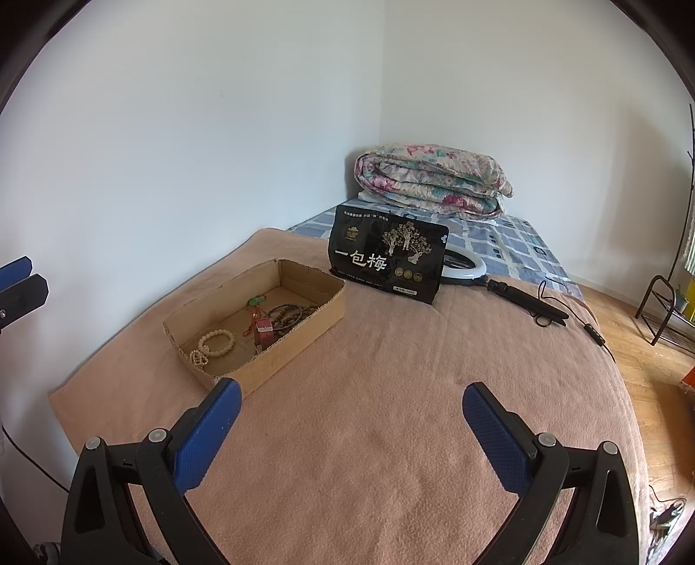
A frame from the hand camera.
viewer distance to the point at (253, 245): 68.9 centimeters
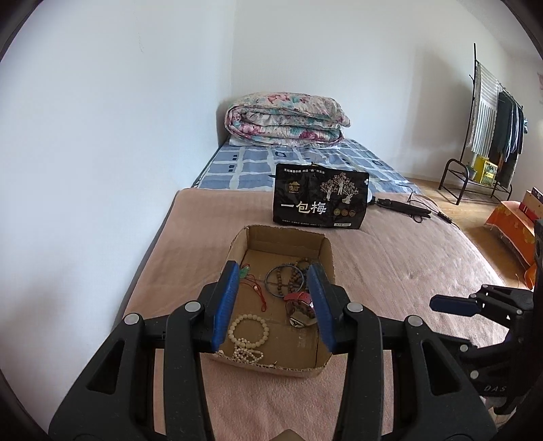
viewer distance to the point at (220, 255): 42.5 centimeters
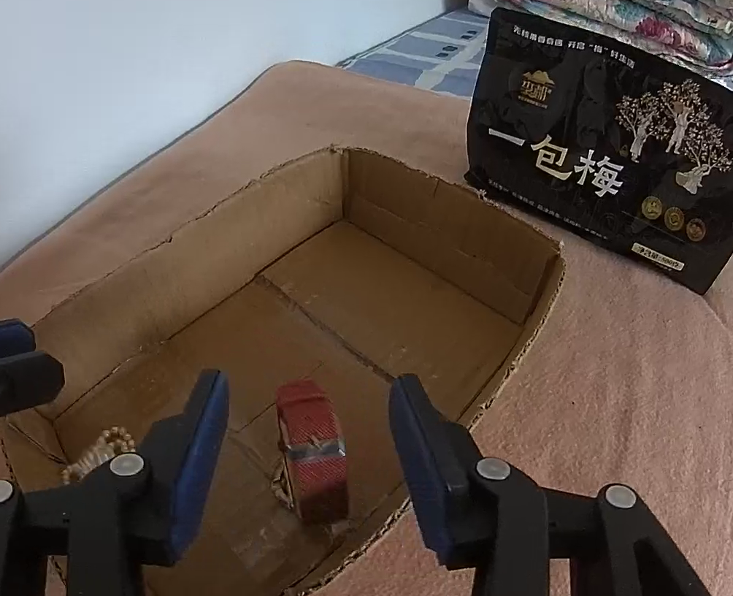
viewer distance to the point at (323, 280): 28.2 centimeters
